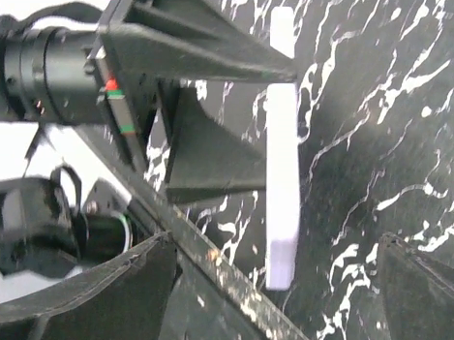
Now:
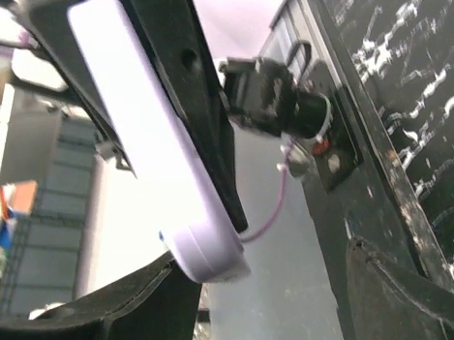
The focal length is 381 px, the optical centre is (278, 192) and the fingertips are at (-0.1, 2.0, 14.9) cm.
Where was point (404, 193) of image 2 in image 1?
[239, 290]
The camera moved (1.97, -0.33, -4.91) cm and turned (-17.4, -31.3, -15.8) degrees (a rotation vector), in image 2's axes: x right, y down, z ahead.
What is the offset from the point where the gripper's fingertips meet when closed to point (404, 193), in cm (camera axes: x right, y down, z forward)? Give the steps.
In image 1: (239, 290)
Lens distortion: small
With the camera's turn undone = (239, 290) rotated by (17.4, 31.3, 15.8) degrees = (445, 190)
Shift in x = 445 - 404 = 41 px
Pixels from centre = 445 - 278 = 167 px
Depth = (focal length * move right - pixels from centre * move ahead) / shift = (381 * 1.97 - 167 * (-4.91)) / 41 = (750.57 - (-819.97)) / 41 = 1570.54 / 41 = 38.3 cm
Right of the camera = (x - centre x) * depth / focal length = (404 - 278) * 38.3 / 381 = 12.7 cm
Down from the camera = (y - centre y) * depth / focal length = (193 - 192) * 38.3 / 381 = 0.1 cm
From the fingertips = (right, down, depth) - fingertips = (12.7, 0.1, 38.3) - (-0.1, 2.0, 14.9) = (12.8, -1.9, 23.4) cm
Between the fingers? no
